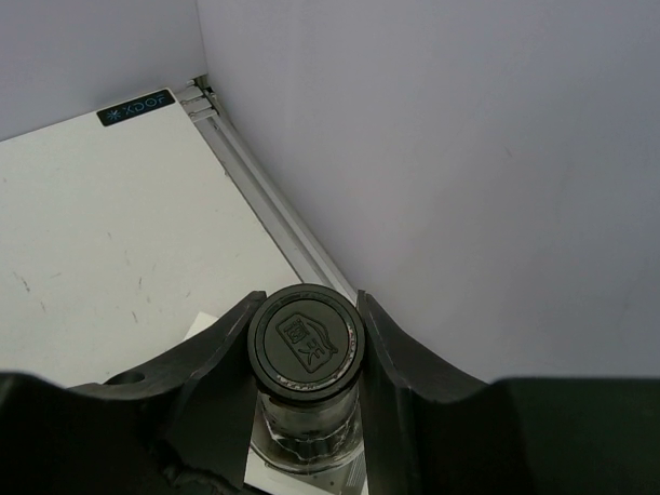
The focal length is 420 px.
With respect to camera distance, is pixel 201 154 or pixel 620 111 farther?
pixel 201 154

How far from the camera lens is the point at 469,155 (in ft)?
1.004

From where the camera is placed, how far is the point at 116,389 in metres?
0.065

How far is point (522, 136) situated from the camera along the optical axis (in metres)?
0.263

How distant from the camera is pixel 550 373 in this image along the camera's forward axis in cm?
33.7

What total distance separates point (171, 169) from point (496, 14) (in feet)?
1.548

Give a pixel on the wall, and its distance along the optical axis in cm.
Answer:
(469,151), 30.5 cm

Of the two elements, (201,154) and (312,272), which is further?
(201,154)

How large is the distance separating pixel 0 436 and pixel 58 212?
60.2cm

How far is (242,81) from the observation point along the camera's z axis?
582 mm

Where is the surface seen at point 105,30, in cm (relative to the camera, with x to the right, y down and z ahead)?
(-29.4, -28.3, 55.1)

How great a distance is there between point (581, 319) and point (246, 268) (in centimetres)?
37.1

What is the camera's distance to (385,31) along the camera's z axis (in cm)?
32.0

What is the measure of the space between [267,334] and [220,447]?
35 mm

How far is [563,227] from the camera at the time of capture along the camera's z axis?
267 mm

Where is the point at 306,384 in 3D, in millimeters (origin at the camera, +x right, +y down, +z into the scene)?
(-6, 36, 110)

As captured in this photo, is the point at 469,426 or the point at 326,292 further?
the point at 326,292

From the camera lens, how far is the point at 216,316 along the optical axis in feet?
1.635
